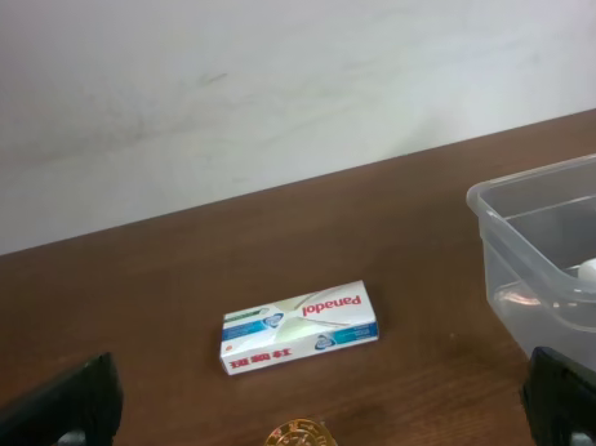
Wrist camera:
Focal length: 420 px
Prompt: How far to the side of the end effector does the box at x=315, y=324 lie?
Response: Left 0.9 cm

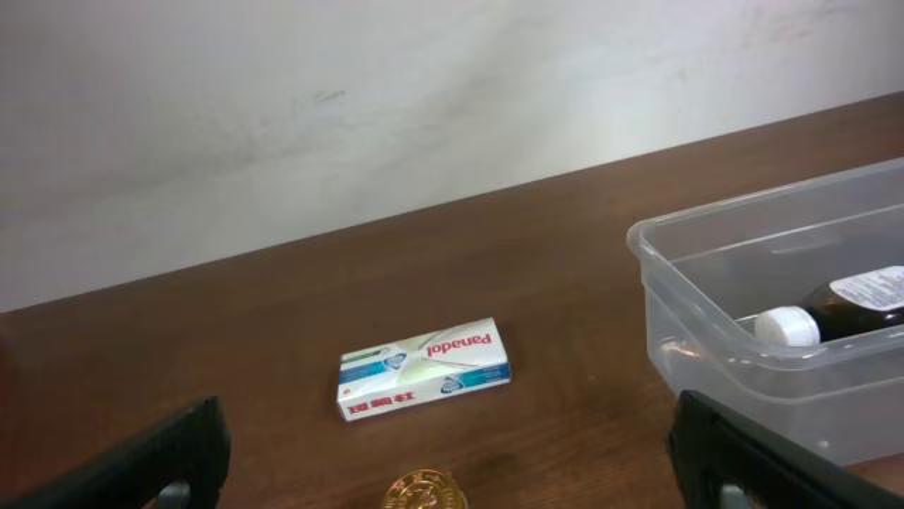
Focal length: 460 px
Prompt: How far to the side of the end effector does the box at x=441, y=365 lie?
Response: Left 0.9 cm

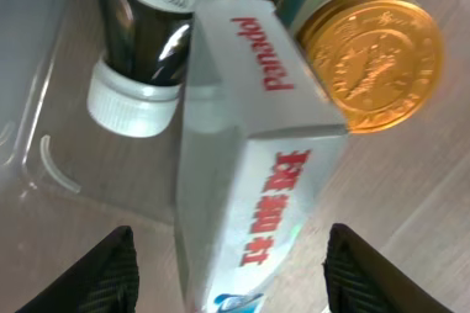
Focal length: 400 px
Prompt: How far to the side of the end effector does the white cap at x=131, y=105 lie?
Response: Left 3.3 cm

